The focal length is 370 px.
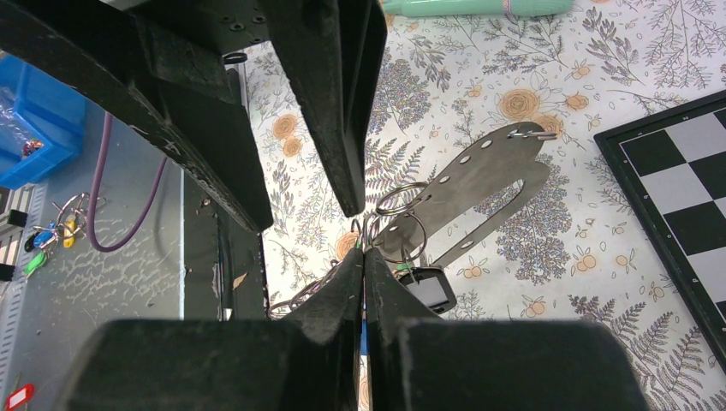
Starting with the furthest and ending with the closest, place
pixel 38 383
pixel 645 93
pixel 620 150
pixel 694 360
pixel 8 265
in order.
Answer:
pixel 8 265 → pixel 38 383 → pixel 645 93 → pixel 620 150 → pixel 694 360

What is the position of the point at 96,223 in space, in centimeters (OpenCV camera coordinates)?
(-44.3, 2.3, 60.1)

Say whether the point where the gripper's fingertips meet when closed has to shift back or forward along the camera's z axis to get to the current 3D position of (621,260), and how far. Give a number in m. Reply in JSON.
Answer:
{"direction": "forward", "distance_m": 0.161}

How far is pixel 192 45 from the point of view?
0.464 ft

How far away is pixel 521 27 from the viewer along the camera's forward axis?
42.9 cm

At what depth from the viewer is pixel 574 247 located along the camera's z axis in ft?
1.075

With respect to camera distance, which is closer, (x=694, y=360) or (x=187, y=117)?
(x=187, y=117)

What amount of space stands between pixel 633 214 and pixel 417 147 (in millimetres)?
217

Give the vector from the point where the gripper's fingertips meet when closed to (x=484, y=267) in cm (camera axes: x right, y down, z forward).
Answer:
(11.2, 3.7, 20.1)

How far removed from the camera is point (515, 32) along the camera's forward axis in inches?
16.93

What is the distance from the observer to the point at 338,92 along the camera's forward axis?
110 millimetres

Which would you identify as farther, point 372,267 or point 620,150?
point 620,150

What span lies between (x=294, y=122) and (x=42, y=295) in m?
0.501

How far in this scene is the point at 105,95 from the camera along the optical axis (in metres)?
0.113

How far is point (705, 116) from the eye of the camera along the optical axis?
0.306 metres

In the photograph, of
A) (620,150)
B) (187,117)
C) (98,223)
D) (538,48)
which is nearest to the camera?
(187,117)

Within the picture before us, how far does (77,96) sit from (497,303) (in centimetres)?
86.5

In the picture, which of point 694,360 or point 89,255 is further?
point 89,255

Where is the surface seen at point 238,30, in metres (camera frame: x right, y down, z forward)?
(-0.050, -0.070, 0.143)

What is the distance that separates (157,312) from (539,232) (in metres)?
0.470

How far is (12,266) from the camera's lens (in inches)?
25.43

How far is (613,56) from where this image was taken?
375 millimetres

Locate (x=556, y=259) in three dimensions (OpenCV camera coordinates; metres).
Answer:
(0.170, 0.044, 0.330)

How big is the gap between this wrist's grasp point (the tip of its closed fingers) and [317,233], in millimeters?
292

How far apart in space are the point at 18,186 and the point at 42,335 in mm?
322

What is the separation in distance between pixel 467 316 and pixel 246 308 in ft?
0.828

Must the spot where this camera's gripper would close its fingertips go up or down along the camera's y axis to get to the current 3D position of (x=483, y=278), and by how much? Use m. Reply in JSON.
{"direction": "down", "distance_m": 0.047}
